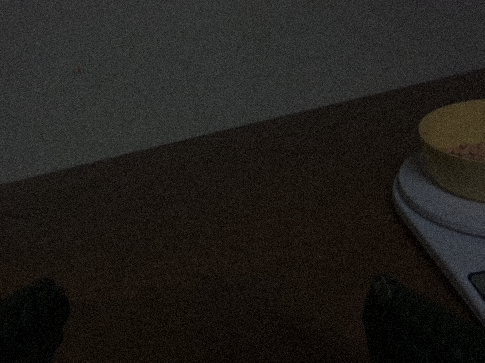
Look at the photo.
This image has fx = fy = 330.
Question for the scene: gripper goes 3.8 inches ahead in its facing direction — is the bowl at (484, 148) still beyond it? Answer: Yes.
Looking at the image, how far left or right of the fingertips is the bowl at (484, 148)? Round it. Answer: Approximately 10 inches right.
